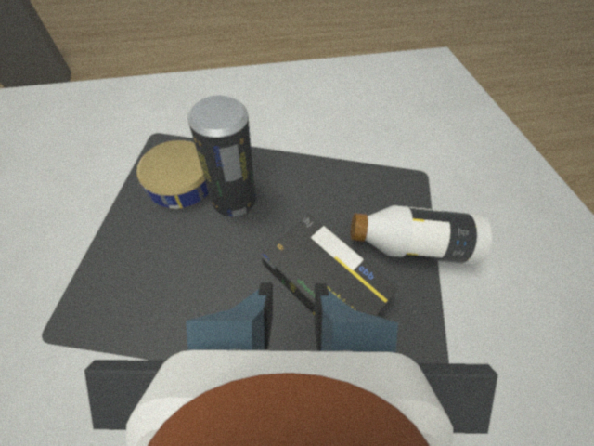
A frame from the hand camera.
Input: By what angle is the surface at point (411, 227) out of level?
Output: Approx. 20°
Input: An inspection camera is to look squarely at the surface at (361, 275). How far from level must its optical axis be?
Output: Approx. 90°
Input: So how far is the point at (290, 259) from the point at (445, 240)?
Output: Approx. 16 cm
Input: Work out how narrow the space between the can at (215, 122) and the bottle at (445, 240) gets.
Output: Approx. 12 cm
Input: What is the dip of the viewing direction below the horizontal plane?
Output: Approx. 58°
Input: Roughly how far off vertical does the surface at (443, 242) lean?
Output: Approx. 43°
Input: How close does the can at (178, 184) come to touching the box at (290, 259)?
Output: Approx. 11 cm
